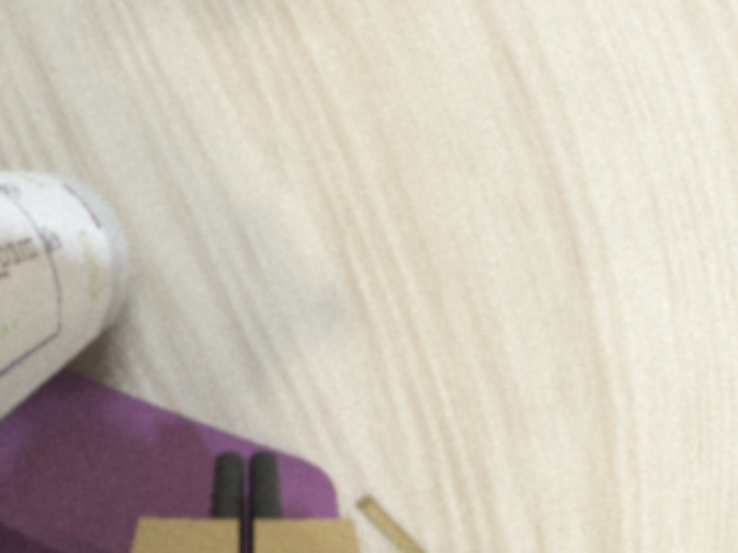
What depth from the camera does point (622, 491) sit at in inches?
6.87

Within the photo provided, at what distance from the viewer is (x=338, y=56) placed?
5.29 inches

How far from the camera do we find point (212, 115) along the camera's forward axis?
132 mm

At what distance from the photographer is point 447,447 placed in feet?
0.523

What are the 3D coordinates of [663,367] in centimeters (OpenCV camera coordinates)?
(10.5, 3.0, 16.7)

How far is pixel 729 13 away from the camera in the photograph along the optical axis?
149mm

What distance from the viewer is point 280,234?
0.461ft

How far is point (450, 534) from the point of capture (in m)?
0.166

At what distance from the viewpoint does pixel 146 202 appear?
0.438 feet

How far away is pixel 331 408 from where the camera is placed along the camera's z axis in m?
0.152

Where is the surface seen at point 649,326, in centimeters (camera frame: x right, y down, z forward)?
(9.5, 1.6, 16.3)

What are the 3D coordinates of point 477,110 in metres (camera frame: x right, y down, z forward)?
(0.031, -0.045, 0.142)
